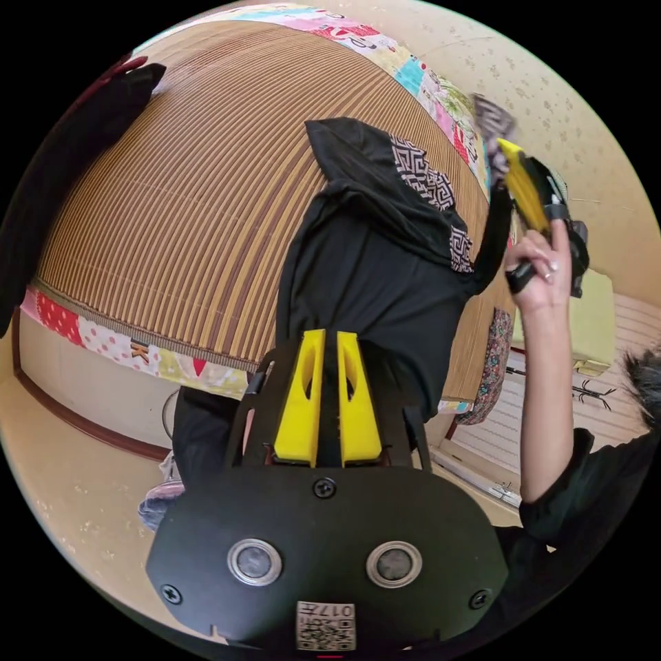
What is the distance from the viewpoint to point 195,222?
20.4 cm

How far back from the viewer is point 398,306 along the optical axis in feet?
1.29

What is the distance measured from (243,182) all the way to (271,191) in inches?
1.92

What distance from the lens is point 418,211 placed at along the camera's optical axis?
0.39m

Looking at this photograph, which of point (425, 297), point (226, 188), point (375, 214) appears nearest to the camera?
point (226, 188)

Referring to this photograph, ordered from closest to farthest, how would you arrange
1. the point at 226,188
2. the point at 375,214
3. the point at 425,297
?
the point at 226,188
the point at 375,214
the point at 425,297

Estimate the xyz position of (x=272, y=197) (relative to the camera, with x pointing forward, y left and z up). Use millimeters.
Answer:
(249, 97, 216)

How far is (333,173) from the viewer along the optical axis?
0.852 feet

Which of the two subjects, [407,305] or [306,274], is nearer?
[306,274]

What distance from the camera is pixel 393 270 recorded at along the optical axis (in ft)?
1.26

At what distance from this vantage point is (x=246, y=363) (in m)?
0.27

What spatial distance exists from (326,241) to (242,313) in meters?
0.18

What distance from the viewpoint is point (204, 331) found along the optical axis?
0.782 ft

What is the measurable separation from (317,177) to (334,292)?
0.21m

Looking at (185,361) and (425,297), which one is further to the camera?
(425,297)

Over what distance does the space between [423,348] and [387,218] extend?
0.30m

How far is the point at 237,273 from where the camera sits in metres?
0.25

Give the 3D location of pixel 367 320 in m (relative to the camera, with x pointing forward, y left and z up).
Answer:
(0.355, -0.061, 0.028)

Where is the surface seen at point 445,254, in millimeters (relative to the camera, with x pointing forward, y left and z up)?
(466, -315, 230)

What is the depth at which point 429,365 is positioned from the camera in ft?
1.50

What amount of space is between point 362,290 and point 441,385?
368mm

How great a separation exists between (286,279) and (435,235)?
42.9 centimetres
